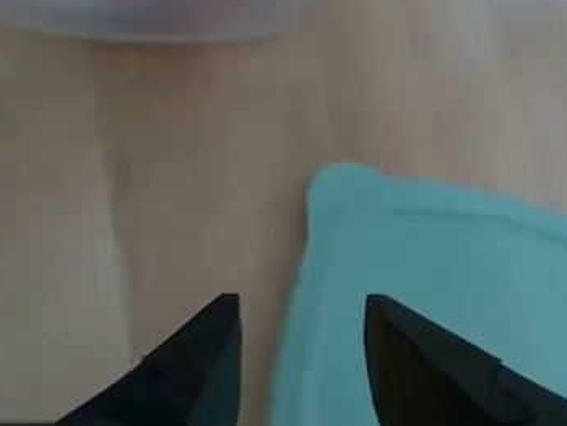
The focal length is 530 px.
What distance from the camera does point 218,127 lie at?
7.82 inches

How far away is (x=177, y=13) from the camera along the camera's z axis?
20.6cm

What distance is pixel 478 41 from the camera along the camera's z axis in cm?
23.9

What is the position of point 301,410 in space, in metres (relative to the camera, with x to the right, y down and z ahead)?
(0.006, 0.068, 0.180)

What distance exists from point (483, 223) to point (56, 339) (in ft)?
0.55

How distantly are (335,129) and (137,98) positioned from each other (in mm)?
77

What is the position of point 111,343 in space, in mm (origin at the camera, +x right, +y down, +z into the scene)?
(-57, 43, 170)

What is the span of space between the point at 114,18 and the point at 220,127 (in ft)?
0.19

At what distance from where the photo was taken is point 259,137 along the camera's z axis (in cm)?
20.2

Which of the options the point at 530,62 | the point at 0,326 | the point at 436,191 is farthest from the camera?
the point at 530,62

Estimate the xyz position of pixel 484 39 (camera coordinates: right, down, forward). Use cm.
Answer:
(8.9, -7.7, 24.0)

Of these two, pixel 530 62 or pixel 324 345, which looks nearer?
pixel 324 345

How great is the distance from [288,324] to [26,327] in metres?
0.09

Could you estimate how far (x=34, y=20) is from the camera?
0.19m

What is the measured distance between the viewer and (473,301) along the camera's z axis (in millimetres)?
207

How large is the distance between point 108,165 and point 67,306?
0.167ft

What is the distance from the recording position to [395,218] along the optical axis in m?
0.21

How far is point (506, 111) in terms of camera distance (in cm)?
23.4

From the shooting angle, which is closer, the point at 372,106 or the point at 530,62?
the point at 372,106

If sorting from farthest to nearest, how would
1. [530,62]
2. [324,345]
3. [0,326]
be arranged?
[530,62] → [324,345] → [0,326]

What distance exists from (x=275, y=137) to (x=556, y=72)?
0.455ft

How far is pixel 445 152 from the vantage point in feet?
0.72
